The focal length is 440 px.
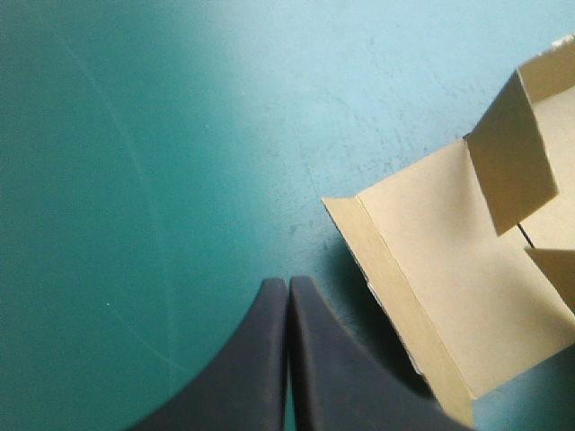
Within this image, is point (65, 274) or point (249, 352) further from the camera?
point (65, 274)

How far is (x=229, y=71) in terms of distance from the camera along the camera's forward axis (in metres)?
0.43

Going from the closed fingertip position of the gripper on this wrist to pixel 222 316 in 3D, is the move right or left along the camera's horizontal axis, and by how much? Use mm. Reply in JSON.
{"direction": "left", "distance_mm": 52}

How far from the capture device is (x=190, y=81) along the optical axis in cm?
42.8

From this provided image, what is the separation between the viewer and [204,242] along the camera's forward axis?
38.4 cm

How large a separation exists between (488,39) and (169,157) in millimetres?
329

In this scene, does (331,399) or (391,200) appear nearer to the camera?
(331,399)

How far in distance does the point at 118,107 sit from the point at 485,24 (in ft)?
1.20

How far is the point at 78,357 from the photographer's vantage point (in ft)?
1.17

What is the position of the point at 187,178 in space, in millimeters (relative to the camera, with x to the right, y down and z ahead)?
(-87, -14, 400)

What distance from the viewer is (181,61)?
434 millimetres

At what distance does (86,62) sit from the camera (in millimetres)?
434

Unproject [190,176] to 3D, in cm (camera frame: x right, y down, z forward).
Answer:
(-8.4, -1.5, 40.1)

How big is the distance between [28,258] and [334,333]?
0.37m

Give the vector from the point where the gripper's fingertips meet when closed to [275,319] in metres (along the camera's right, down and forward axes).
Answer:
(-0.003, -0.005, -0.027)

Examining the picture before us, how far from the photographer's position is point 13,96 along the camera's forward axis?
0.42 metres

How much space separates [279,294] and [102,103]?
1.230 feet

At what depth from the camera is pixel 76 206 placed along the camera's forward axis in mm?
392

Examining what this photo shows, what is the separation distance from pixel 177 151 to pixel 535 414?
14.28 inches

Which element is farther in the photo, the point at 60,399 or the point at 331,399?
the point at 60,399

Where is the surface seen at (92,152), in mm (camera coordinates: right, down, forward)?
(-173, -37, 407)

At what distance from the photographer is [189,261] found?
1.244ft

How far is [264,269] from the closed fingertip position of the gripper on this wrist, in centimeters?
26.1

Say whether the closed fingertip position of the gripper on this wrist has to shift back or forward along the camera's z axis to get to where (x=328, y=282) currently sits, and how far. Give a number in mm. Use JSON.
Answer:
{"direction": "forward", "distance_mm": 255}

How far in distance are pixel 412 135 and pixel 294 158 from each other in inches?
4.45
